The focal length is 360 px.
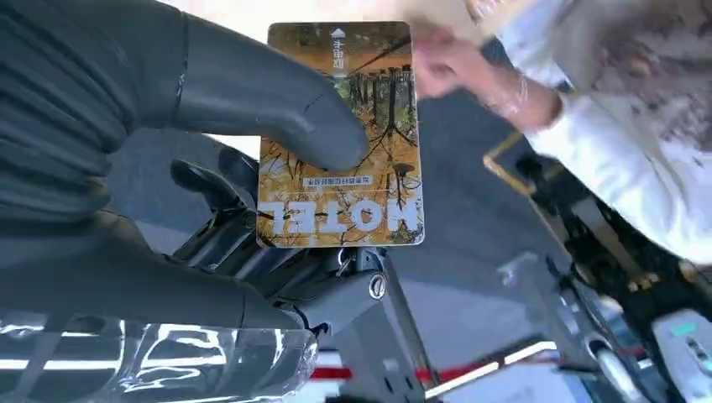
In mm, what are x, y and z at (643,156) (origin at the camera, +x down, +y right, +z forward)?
(-76, 459, 575)

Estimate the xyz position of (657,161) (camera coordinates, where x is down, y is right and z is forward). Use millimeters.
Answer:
(-68, 479, 572)

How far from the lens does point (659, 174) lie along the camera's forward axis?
0.570 m

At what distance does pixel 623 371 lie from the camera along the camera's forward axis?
1.659 meters

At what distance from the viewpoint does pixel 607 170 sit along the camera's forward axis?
59.2cm

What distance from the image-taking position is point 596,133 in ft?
1.892

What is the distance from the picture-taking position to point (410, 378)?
4.138 ft

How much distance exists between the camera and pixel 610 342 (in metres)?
1.732

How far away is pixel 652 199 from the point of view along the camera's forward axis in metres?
0.577

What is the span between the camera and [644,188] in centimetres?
57.8

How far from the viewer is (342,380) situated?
1.270m

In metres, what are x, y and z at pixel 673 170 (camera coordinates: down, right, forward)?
(-0.052, 0.498, 0.564)
